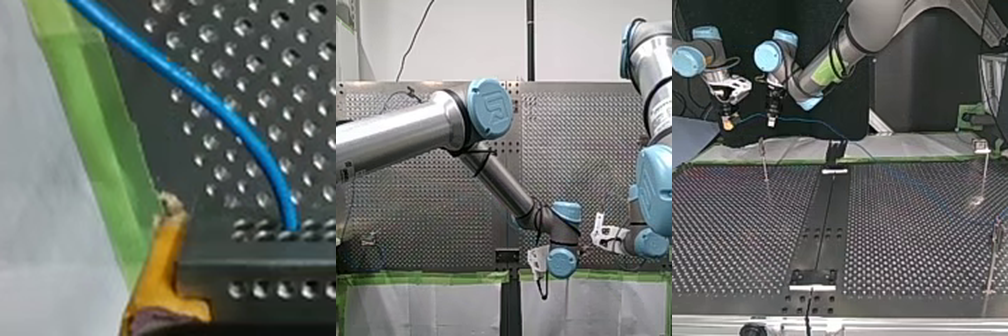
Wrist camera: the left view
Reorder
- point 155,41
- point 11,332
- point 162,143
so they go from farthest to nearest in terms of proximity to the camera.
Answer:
point 11,332 → point 162,143 → point 155,41

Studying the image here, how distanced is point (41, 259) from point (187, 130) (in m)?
0.16

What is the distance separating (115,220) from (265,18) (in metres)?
0.17

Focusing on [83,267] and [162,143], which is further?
[83,267]

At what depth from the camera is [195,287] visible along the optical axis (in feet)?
0.37

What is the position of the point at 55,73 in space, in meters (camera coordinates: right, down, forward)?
(-0.061, -0.053, 0.435)

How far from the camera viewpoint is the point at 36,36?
1.409 ft

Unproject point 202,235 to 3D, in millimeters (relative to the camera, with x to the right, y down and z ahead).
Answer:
(5, 11, 118)

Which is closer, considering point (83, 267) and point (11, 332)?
point (83, 267)

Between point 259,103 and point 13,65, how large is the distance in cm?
14.8

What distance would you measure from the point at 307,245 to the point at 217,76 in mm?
289

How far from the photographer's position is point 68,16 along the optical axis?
0.41 m

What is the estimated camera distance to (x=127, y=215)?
1.536ft

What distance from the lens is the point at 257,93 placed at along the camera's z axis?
1.276 ft

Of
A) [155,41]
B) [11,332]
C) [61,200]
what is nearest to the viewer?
[155,41]

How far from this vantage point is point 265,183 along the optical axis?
416 millimetres

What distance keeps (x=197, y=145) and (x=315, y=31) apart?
0.10 meters

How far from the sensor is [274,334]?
3.33 inches

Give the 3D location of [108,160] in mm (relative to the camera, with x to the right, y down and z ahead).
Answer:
(-34, -5, 452)

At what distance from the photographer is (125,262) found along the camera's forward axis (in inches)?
19.26

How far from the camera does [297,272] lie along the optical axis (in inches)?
4.27

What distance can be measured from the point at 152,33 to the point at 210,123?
0.06m
